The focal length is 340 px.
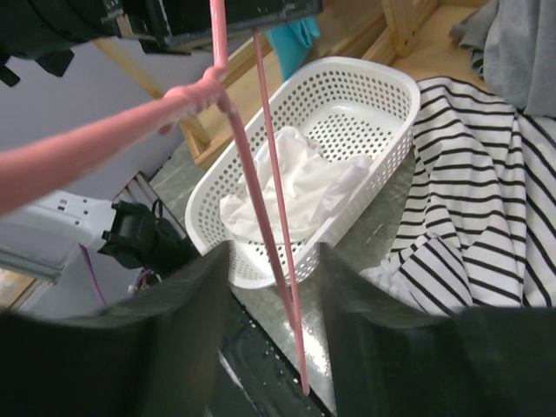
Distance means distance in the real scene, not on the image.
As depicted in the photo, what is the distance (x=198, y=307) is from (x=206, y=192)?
1.536 feet

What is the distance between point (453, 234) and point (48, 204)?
0.511 metres

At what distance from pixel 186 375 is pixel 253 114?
2.149ft

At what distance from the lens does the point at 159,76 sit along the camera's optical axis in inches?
29.09

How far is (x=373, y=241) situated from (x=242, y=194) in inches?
9.18

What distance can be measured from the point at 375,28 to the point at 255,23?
1.604 ft

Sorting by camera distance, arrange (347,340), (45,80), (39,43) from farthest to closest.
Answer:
(45,80) > (39,43) > (347,340)

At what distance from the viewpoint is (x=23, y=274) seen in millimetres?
719

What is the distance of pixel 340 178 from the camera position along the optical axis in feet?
1.291

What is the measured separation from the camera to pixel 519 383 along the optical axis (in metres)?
0.029

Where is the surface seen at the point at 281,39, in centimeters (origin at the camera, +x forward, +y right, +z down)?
(51.5, -0.5, -25.3)

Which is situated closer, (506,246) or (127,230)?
(506,246)

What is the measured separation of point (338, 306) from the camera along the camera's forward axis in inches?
3.41

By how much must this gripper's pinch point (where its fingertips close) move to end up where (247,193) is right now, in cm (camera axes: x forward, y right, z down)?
(39.2, -5.3, -4.0)

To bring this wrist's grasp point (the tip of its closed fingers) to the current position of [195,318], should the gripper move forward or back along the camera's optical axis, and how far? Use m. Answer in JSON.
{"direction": "back", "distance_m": 0.059}

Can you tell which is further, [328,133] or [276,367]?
[328,133]

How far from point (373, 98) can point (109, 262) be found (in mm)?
602

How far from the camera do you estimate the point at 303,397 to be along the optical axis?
40.3cm

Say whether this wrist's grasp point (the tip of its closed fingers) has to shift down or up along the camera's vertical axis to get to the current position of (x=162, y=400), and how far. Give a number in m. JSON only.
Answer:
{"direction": "down", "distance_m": 0.024}

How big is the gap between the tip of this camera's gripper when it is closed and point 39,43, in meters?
0.201

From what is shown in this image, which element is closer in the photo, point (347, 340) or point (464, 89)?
point (347, 340)

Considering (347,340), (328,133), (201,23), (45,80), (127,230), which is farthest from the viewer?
(45,80)

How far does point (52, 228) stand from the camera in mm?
455

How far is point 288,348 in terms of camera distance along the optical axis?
0.441 meters

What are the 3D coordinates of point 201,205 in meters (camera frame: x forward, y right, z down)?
(0.541, -0.131, -0.002)

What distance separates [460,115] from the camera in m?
0.415

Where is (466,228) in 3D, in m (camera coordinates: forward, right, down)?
(0.378, 0.204, 0.025)
